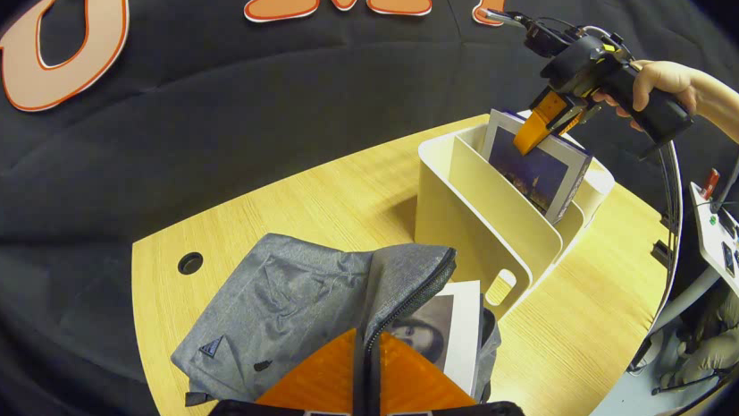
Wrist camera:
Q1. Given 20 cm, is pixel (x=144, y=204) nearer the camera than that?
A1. no

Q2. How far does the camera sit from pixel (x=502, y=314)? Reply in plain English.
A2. That's 35.3 cm.

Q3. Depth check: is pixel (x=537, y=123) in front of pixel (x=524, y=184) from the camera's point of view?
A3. yes

